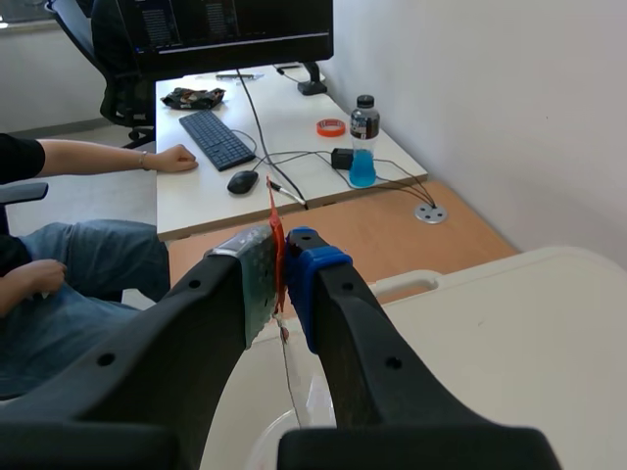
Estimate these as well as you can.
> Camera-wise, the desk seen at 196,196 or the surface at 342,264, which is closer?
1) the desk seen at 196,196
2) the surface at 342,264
2
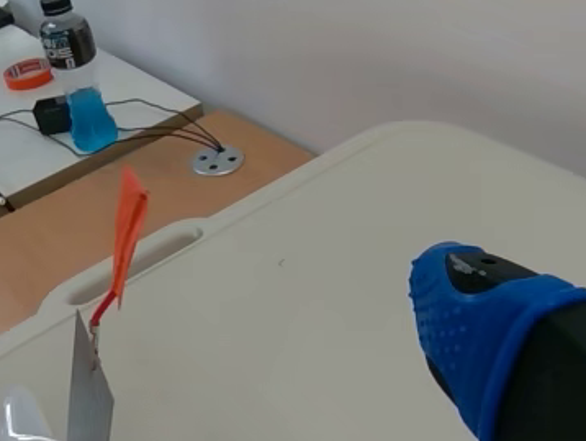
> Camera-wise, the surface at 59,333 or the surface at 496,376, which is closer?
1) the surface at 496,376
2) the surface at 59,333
1
